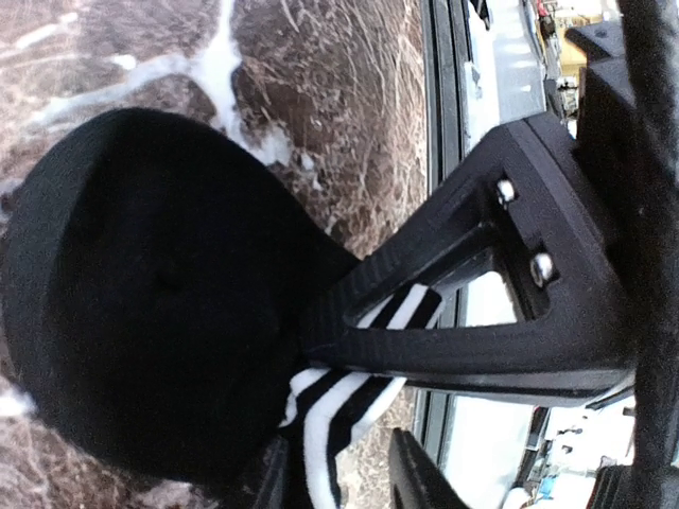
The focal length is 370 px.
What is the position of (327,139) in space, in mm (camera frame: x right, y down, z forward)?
(-1, -36, 109)

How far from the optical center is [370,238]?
5.08 inches

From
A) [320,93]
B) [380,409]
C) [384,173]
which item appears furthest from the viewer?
[384,173]

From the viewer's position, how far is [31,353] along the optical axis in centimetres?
4.9

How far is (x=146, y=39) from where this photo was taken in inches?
2.48

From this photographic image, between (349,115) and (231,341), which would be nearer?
(231,341)

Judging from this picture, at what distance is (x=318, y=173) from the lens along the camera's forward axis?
10.7 centimetres

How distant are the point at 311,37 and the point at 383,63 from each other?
0.141 feet

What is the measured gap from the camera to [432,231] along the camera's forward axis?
8.7 centimetres

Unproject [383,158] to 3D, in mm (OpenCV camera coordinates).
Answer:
(20, -37, 133)

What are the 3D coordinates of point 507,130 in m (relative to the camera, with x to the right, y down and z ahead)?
(0.045, -0.032, 0.082)

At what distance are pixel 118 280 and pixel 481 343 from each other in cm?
7.3

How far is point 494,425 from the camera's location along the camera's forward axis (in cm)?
30.3

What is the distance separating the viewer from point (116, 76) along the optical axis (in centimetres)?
5.9

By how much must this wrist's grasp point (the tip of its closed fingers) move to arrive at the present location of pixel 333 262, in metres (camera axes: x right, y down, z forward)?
(-0.001, -0.050, 0.021)

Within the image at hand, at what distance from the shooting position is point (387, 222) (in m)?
0.138

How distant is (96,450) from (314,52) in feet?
0.400

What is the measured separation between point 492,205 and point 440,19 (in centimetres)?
16.2

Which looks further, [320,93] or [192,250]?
[320,93]

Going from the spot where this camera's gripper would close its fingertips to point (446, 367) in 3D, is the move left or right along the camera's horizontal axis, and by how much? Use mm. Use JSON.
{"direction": "right", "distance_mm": 22}

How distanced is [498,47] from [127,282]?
350mm

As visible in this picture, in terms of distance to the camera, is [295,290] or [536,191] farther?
[295,290]

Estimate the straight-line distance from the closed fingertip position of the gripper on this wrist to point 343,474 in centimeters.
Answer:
4.8

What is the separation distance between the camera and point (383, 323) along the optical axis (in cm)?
8.9

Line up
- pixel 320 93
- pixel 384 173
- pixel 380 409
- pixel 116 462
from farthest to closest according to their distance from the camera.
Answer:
pixel 384 173 → pixel 320 93 → pixel 380 409 → pixel 116 462

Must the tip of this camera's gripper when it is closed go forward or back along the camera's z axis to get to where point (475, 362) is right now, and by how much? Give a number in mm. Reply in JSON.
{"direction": "back", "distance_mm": 23}

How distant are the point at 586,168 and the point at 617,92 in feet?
0.076
